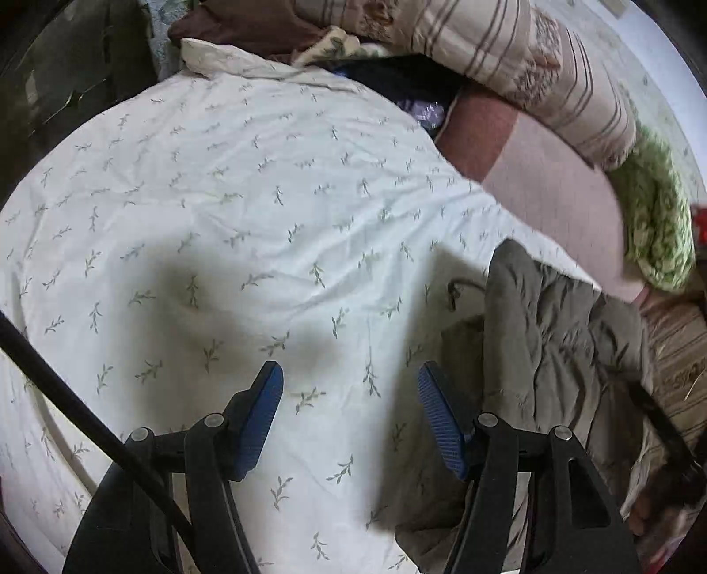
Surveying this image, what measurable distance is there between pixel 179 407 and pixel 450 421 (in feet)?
0.550

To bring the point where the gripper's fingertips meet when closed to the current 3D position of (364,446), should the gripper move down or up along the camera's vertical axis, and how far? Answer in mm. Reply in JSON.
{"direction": "down", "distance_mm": 77}

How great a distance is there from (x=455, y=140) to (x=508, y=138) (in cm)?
10.4

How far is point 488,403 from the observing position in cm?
14.9

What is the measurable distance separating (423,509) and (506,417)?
3.91 inches

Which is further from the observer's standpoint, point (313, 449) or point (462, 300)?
point (462, 300)

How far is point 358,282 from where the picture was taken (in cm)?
24.1

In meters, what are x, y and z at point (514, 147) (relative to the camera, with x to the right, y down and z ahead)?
(0.297, -0.272, 0.381)

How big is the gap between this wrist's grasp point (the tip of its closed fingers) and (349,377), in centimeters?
7.5

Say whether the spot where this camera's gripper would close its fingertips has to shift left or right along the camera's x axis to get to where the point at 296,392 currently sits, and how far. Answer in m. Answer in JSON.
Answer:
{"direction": "left", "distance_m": 0.039}

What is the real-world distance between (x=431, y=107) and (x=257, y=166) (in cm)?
38.1

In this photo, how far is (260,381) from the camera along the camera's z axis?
9.4 centimetres

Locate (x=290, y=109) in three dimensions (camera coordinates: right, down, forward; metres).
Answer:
(-0.091, -0.270, 0.323)

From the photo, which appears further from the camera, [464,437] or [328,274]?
[328,274]

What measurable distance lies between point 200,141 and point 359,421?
0.355 meters

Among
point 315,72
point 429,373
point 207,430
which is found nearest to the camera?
point 207,430

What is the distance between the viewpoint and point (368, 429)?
0.187m

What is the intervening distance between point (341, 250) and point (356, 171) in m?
0.128

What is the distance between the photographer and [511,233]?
15.97 inches

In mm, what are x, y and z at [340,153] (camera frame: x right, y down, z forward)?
(-16, -183, 317)

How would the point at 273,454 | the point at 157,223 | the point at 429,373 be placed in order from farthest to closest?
the point at 157,223 > the point at 273,454 > the point at 429,373

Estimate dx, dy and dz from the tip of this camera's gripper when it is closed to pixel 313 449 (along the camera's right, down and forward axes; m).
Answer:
(-0.026, 0.072, 0.036)

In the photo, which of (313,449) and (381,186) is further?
(381,186)

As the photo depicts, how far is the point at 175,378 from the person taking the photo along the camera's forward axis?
0.154 m

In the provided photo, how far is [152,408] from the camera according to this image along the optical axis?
0.137 m

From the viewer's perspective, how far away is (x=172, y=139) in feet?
0.815

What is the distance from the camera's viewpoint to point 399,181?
1.090 ft
